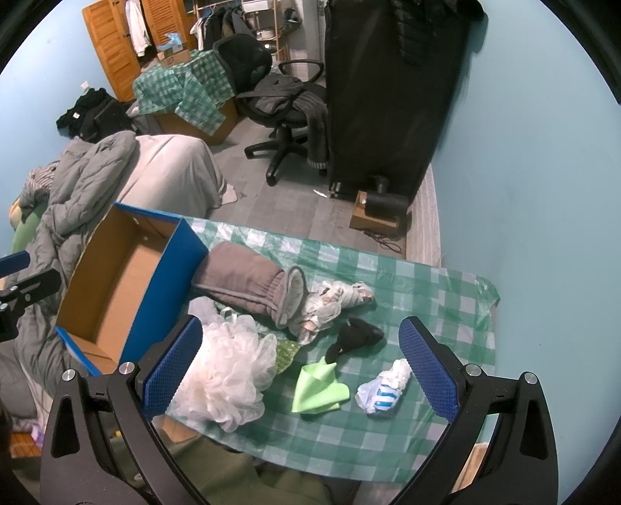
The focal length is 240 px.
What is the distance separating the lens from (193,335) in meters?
0.095

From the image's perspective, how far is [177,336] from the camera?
8.5 cm

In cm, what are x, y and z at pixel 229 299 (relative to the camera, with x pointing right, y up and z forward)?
(-11.5, -7.6, 36.4)

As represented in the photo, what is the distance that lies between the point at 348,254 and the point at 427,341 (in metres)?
0.348

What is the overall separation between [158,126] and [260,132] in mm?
909

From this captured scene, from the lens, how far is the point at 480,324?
336 millimetres

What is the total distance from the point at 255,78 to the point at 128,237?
4.036 feet

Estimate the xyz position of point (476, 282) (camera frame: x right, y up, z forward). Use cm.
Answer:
(34.2, -6.0, 37.4)

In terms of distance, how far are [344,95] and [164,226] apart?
0.794 metres

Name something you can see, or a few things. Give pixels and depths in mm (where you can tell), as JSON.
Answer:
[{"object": "empty blue-edged cardboard box", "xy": [116, 280], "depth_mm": 416}, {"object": "rolled grey garment", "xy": [248, 283], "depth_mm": 356}, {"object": "blue wall", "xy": [523, 155]}, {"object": "patterned white cloth", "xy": [333, 303], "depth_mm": 342}, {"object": "green checked table", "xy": [427, 295], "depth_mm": 378}, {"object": "white-and-blue sock", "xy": [384, 388], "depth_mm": 268}]

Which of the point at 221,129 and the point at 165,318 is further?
the point at 221,129

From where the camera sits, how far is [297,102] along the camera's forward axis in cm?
104.7

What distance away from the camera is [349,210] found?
1.342m

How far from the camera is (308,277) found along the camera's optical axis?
0.410m

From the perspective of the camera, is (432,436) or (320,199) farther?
(320,199)

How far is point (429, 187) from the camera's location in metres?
0.935

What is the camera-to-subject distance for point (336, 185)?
130.0 cm

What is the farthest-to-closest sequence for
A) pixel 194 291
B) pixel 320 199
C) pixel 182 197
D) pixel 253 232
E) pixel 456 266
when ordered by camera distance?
pixel 320 199 > pixel 182 197 > pixel 456 266 > pixel 253 232 > pixel 194 291
